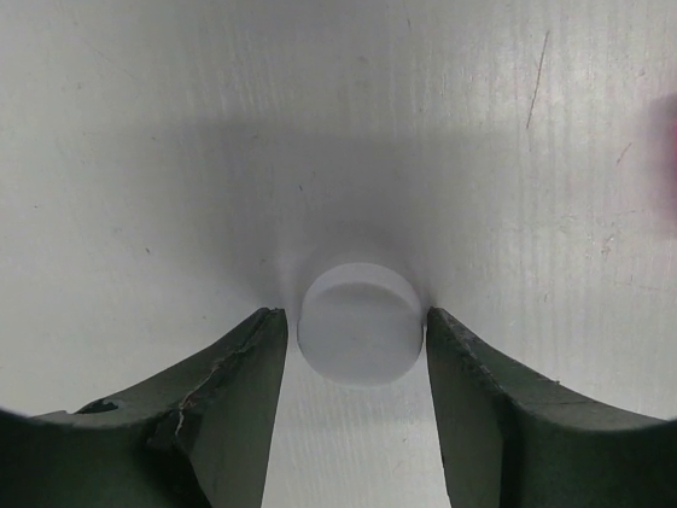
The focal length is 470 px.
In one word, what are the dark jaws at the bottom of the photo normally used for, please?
Gripping
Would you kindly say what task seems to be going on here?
Grasping a round white object
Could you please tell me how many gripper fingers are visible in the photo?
Two gripper fingers are visible.
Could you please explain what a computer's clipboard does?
It temporarily holds copied or cut data so that it can be pasted elsewhere.
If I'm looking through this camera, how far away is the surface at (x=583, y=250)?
135 mm.
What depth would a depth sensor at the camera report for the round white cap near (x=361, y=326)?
139 mm.
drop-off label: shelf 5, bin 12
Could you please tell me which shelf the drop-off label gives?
Shelf 5
